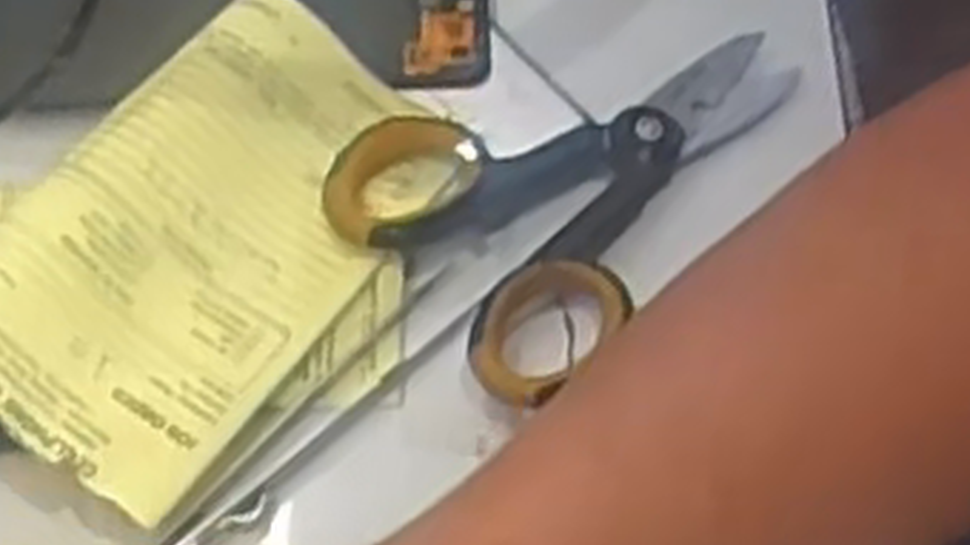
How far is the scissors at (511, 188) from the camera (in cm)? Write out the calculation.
Opposite edges: (763, 33), (486, 387)
Physical size across the line of sight ≈ 12.2 cm
Size in the image = √((763 - 486)² + (387 - 33)²) = 449 px
Focal length ≈ 1680 px
Distance from the camera = focal length × physical size / size in the image = 1680 × 12.2 / 449 = 45.6 cm
